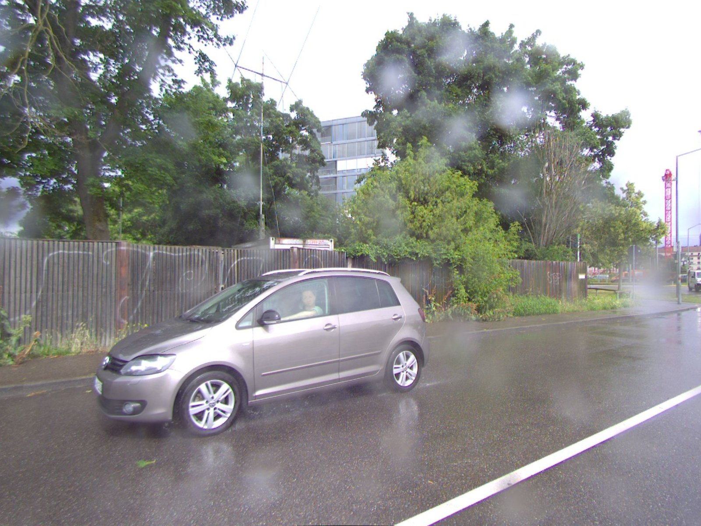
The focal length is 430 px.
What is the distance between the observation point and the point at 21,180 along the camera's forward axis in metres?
15.8

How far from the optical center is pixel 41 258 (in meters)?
7.91

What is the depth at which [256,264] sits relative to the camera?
10.4m

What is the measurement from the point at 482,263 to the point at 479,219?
3.77m

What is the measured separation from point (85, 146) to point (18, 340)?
10402 millimetres

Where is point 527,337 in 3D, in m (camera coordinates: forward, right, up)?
(16.27, 6.66, -2.69)

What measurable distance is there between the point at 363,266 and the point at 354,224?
188 inches

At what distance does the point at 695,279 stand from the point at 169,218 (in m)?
45.1

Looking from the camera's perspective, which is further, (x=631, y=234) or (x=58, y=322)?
(x=631, y=234)

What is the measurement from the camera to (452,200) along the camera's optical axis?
17.7 m

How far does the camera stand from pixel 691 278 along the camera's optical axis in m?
40.3

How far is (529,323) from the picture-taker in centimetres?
1283

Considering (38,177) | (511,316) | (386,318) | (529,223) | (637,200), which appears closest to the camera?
(386,318)

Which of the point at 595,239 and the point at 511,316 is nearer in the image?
the point at 511,316

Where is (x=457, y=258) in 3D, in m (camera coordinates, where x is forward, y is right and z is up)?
(14.87, 3.68, 0.14)

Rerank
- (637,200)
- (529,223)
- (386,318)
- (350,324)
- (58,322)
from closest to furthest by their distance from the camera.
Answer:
(350,324), (386,318), (58,322), (529,223), (637,200)

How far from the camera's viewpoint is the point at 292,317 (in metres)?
4.74

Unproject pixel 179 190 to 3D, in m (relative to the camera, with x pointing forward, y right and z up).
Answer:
(27.06, -10.70, 4.39)

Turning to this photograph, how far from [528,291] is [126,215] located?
37.3 metres

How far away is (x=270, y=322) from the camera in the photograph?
4589mm

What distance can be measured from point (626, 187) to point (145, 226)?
4538cm

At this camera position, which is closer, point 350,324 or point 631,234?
point 350,324

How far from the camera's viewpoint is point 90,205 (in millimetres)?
16240
